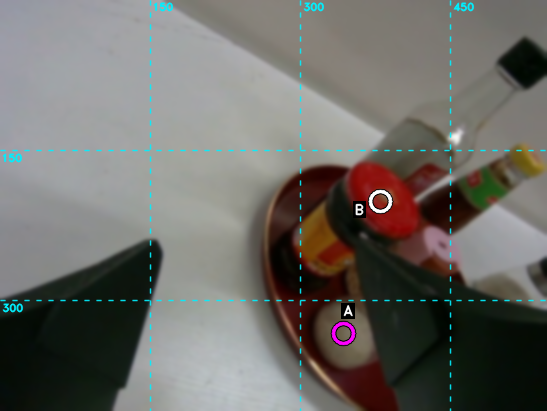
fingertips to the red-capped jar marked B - 0.13 metres
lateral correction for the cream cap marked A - right
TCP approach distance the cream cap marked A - 0.02 metres
